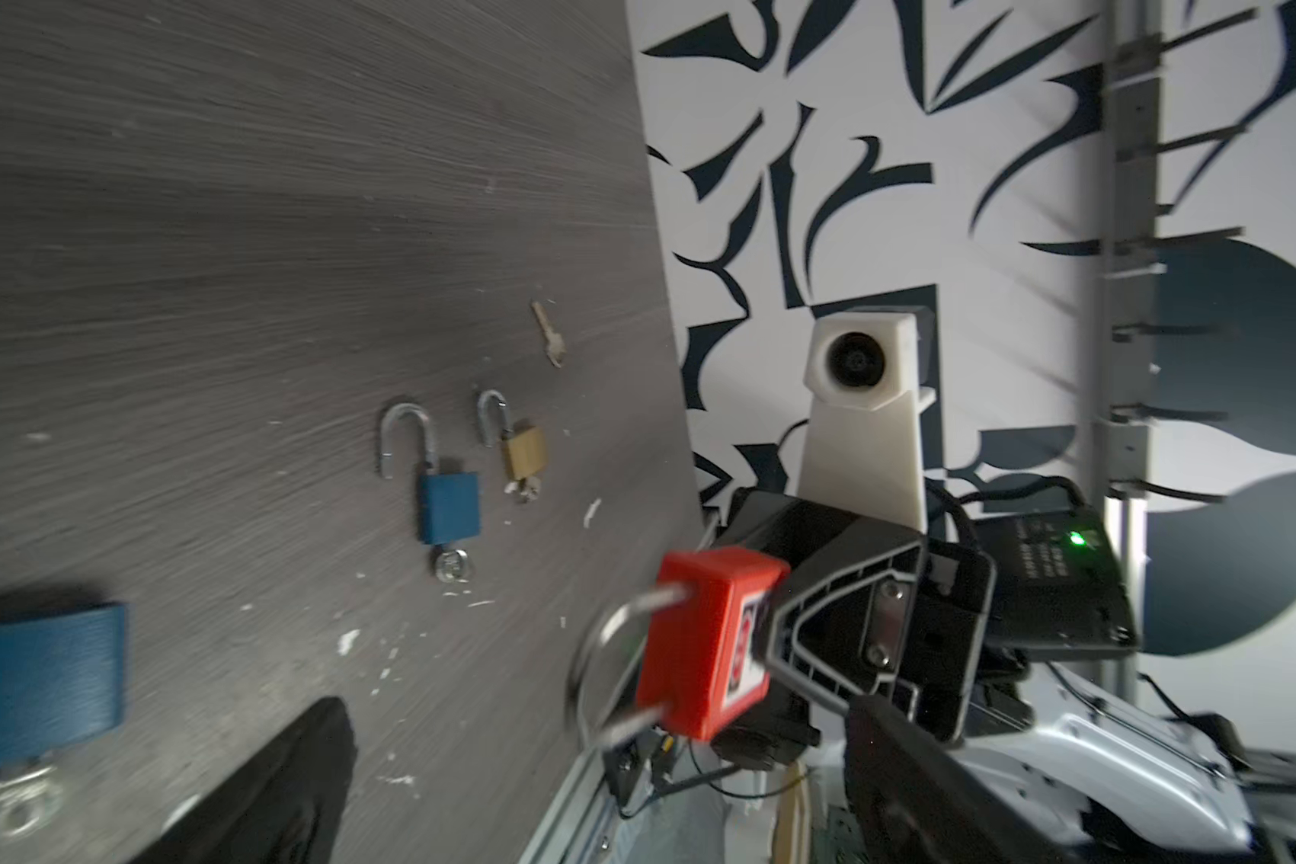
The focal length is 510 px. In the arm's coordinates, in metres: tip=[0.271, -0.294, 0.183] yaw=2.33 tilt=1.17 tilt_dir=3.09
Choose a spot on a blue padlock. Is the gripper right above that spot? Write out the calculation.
Blue padlock: at (21, 688)
Spot straight below the gripper: (161, 655)
Offset right in the image ≈ -0.036 m
Offset up in the image ≈ -0.002 m
Image right, in the arm's axes = (cos(yaw), sin(yaw)) = (cos(2.33), sin(2.33)) = (-0.688, 0.725)
Image up, in the arm's axes = (-sin(yaw), cos(yaw)) = (-0.725, -0.688)
Move = offset right × image right + offset up × image up = -0.036 × (-0.688, 0.725) + (-0.002) × (-0.725, -0.688) = (0.026, -0.025) m
Goal = tip + move = (0.271, -0.294) + (0.026, -0.025) = (0.297, -0.319) m
Distance to move = √(0.026² + (-0.025)²) = 0.036 m
Lined up (within 0.02 m)? 0.036 ≥ 0.02, so no
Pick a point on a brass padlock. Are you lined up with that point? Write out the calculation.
Brass padlock: at (524, 452)
Spot straight below the gripper: (161, 655)
Offset right in the image ≈ 0.187 m
Offset up in the image ≈ 0.097 m
Image right, in the arm's axes = (cos(yaw), sin(yaw)) = (cos(2.33), sin(2.33)) = (-0.688, 0.725)
Image up, in the arm's axes = (-sin(yaw), cos(yaw)) = (-0.725, -0.688)
Move = offset right × image right + offset up × image up = 0.187 × (-0.688, 0.725) + 0.097 × (-0.725, -0.688) = (-0.199, 0.069) m
Goal = tip + move = (0.271, -0.294) + (-0.199, 0.069) = (0.072, -0.225) m
Distance to move = √((-0.199)² + 0.069²) = 0.211 m
Lined up (within 0.02 m)? 0.211 ≥ 0.02, so no
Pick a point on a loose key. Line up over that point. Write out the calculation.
Loose key: at (549, 332)
Spot straight below the gripper: (161, 655)
Offset right in the image ≈ 0.221 m
Offset up in the image ≈ 0.193 m
Image right, in the arm's axes = (cos(yaw), sin(yaw)) = (cos(2.33), sin(2.33)) = (-0.688, 0.725)
Image up, in the arm's axes = (-sin(yaw), cos(yaw)) = (-0.725, -0.688)
Move = offset right × image right + offset up × image up = 0.221 × (-0.688, 0.725) + 0.193 × (-0.725, -0.688) = (-0.292, 0.027) m
Goal = tip + move = (0.271, -0.294) + (-0.292, 0.027) = (-0.021, -0.267) m
Distance to move = √((-0.292)² + 0.027²) = 0.293 m
Lined up to begin with (within 0.02 m)? 0.293 ≥ 0.02, so no
